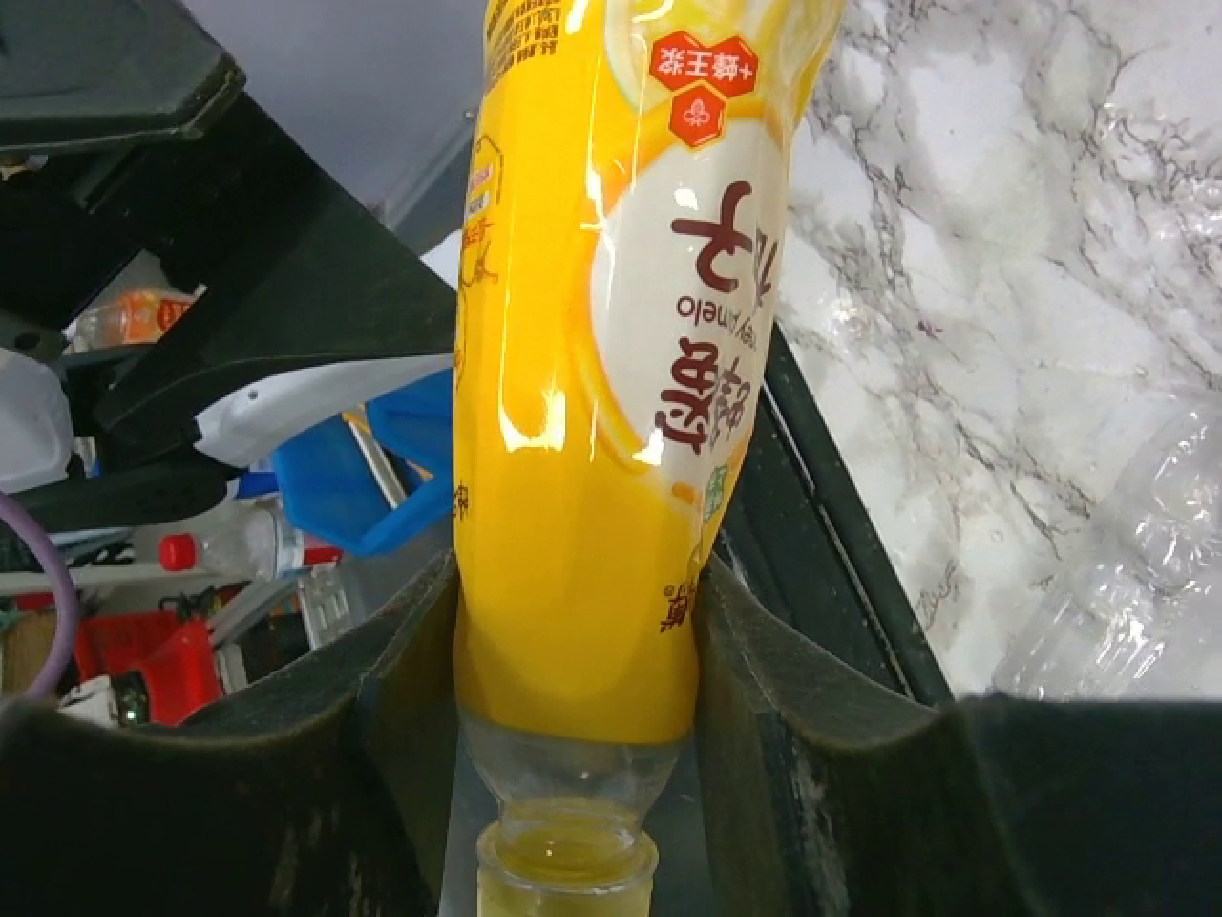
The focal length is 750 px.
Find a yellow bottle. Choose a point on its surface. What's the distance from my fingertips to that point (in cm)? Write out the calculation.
Where the fingertips would meet: pixel (587, 562), depth: about 14.9 cm
Yellow bottle: pixel (625, 228), depth: about 10.2 cm
Ahead = object depth - fingertip depth = 10.2 - 14.9 = -4.7 cm
Right of the fingertips: about 0.7 cm
Down from the fingertips: about -5.2 cm
Straight-line distance = sqrt(ahead^2 + right^2 + down^2) = sqrt((-4.7)^2 + 0.7^2 + (-5.2)^2) = 7.0 cm
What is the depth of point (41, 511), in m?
0.31
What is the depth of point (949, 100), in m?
0.41
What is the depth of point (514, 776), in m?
0.11
